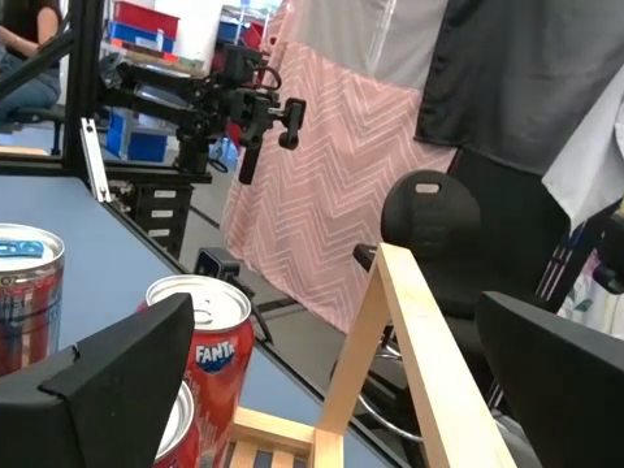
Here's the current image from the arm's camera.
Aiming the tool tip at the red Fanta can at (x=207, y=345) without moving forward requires 0.05 meters to the left and 0.06 meters down.
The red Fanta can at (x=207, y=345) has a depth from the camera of 0.21 meters.
